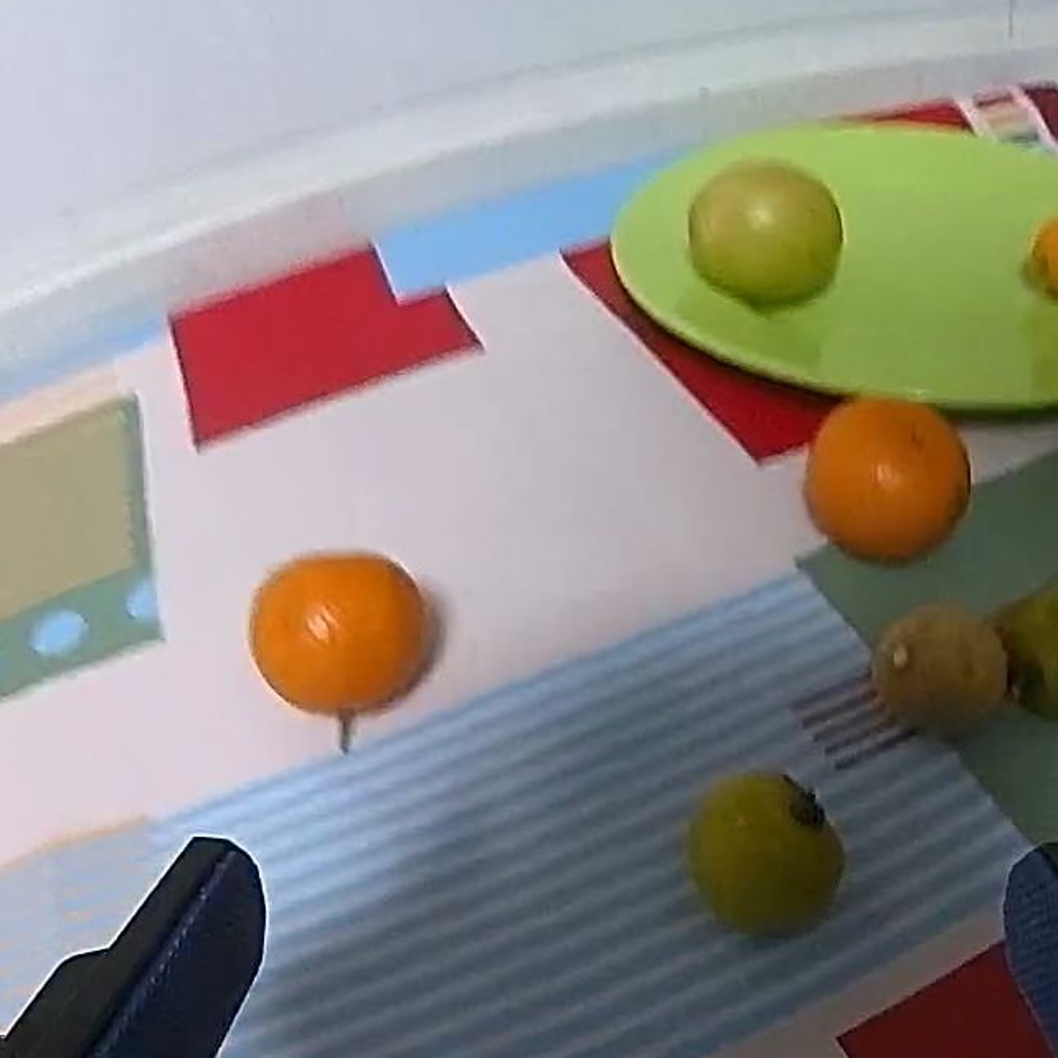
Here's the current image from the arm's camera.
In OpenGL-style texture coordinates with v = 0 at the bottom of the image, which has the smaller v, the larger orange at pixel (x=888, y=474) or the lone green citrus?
The lone green citrus
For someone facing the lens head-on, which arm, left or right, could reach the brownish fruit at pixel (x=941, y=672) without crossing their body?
Left
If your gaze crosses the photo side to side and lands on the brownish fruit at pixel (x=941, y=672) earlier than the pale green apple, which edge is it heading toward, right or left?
Left
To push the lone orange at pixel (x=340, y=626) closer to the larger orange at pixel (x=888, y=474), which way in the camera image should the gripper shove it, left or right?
Right
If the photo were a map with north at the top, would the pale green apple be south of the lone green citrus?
No
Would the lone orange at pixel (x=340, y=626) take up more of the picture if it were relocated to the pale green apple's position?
No
